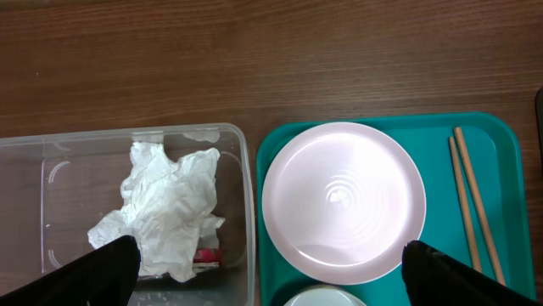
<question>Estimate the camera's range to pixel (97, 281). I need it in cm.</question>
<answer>7.3</answer>
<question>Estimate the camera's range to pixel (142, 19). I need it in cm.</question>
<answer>38.6</answer>
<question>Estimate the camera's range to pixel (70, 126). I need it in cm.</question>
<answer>38.3</answer>
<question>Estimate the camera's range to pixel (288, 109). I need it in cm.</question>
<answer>35.8</answer>
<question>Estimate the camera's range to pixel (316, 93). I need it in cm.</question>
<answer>35.7</answer>
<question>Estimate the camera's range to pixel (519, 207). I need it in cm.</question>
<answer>31.3</answer>
